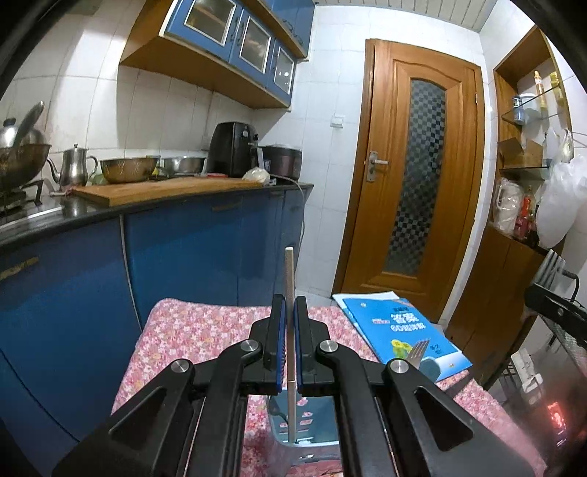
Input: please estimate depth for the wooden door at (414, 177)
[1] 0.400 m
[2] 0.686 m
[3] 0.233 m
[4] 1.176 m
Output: [4] 1.176 m
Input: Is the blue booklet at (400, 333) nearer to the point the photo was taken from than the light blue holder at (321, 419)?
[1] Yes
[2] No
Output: [2] No
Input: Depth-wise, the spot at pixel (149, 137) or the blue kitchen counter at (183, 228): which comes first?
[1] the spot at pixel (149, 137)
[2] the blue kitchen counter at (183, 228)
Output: [2] the blue kitchen counter at (183, 228)
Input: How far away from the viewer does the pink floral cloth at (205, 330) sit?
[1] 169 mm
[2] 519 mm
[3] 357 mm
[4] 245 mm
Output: [3] 357 mm
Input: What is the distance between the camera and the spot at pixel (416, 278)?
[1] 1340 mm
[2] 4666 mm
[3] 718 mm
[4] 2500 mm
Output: [1] 1340 mm
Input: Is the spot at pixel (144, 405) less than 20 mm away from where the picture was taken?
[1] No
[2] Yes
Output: [1] No
